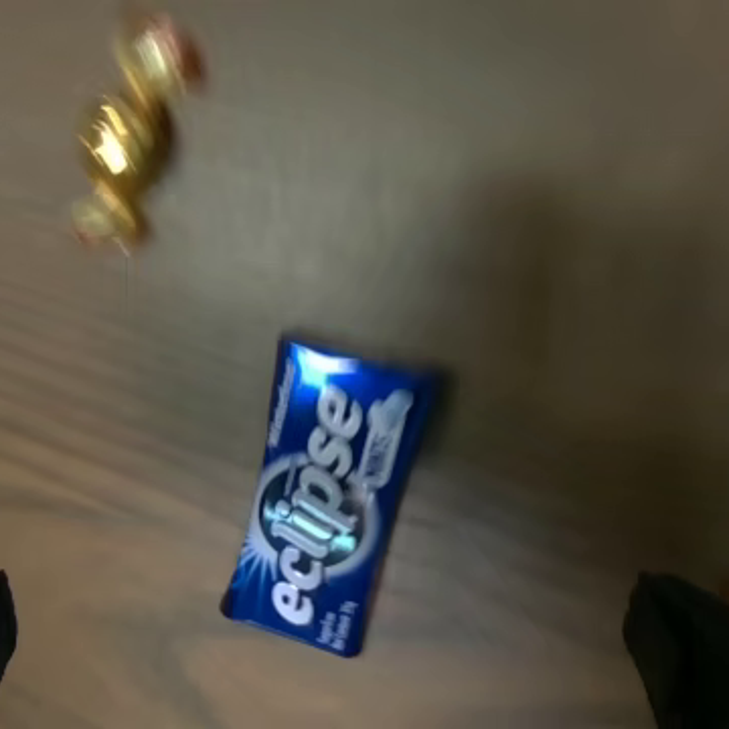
Q1. Which side of the frame, left or right, holds the gold-wrapped candy seen at <130, 132>?
A1. left

Q2. Which way in the image should the gold-wrapped candy seen at <130, 132> be dragged so it ends up nearer the blue gum pack seen at <331, 497>, left or right?
A2. right

